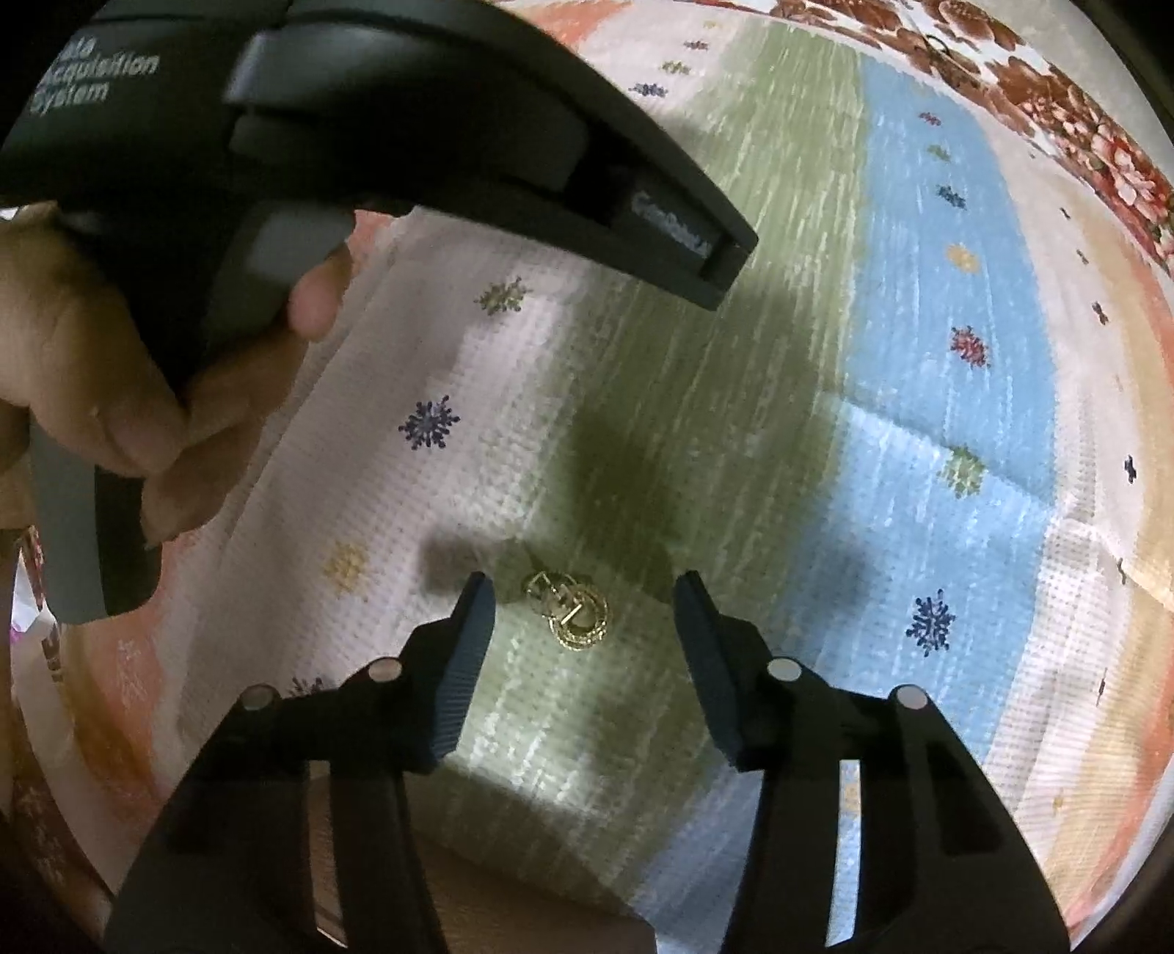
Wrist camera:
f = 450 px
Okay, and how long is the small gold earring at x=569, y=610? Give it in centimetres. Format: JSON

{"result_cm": 2.8}

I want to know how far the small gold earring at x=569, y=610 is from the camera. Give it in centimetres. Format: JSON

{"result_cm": 13.1}

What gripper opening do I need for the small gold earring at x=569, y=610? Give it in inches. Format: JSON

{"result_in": 0.7}

